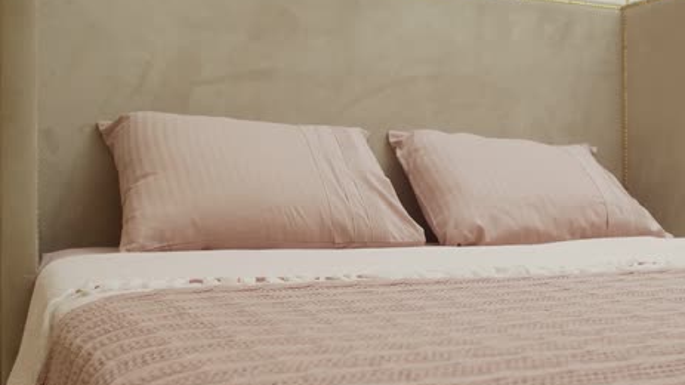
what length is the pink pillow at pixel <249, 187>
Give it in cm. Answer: 64.2cm
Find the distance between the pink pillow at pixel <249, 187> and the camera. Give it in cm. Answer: 260.9cm
